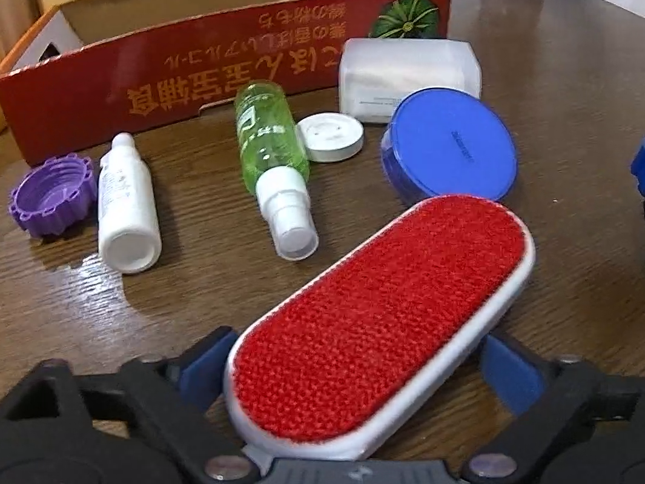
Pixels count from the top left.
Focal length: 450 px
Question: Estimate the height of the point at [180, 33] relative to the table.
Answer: Its height is 6.3 cm.

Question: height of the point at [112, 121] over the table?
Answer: It's 1.6 cm up.

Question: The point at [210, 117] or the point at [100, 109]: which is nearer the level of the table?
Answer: The point at [210, 117] is lower.

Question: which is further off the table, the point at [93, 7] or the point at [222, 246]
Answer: The point at [93, 7] is higher.

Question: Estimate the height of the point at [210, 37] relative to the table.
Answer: Its height is 5.6 cm.

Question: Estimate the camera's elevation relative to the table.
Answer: The camera is at 14.4 cm.

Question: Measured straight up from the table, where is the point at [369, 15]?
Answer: Its height is 5.4 cm.

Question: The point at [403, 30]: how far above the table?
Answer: It's 3.9 cm up.

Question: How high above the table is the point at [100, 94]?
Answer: It's 3.7 cm up.

